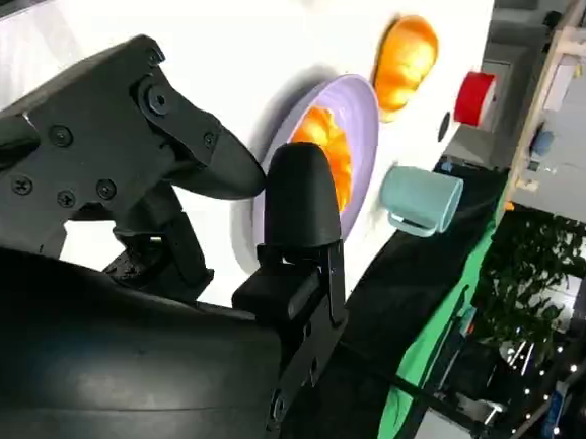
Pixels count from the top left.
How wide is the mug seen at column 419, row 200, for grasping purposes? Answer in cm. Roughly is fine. 11 cm
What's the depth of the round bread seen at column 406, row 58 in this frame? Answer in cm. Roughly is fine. 39 cm
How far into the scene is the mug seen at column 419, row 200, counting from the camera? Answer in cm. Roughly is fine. 53 cm
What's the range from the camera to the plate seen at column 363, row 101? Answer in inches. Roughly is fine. 15 in
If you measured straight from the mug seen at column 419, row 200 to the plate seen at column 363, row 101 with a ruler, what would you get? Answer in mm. 208 mm
